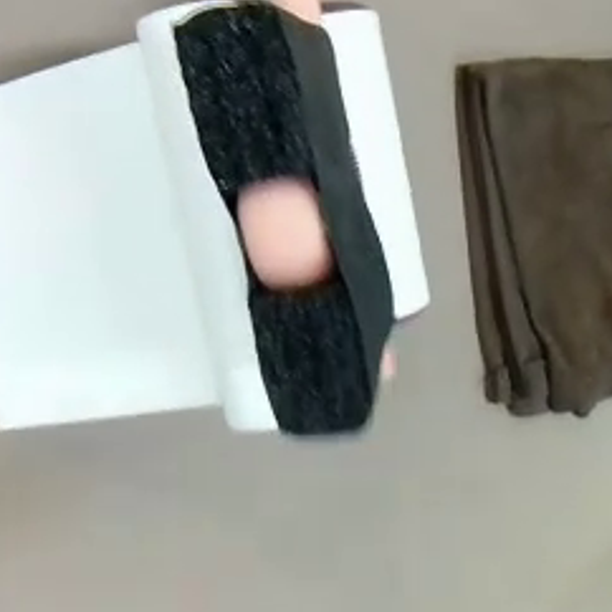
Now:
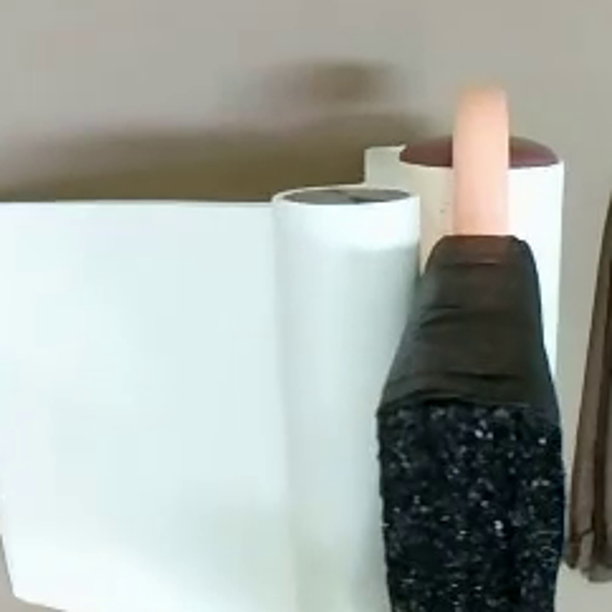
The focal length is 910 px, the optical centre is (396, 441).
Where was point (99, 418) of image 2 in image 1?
[44, 240]
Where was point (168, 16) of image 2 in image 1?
out of view
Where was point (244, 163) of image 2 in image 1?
hidden
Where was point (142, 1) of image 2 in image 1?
out of view
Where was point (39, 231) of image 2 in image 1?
out of view
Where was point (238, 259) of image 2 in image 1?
[125, 83]
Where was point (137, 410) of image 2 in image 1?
[71, 223]
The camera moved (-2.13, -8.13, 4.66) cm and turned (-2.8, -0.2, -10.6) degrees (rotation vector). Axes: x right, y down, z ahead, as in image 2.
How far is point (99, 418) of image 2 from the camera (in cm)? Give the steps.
Same point in image 1: (44, 240)
Lens distortion: too large to triangulate
Depth ~ 19.4 cm
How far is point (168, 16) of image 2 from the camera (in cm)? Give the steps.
Same point in image 1: out of view, so can't triangulate
Depth ~ 20.4 cm
